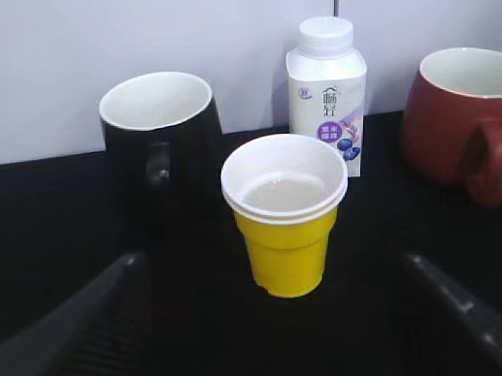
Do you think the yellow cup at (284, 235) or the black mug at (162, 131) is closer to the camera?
yellow cup
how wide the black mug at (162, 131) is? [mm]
80
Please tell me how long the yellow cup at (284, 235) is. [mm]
99
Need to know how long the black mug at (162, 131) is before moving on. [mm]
120
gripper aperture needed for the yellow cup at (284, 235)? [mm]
55
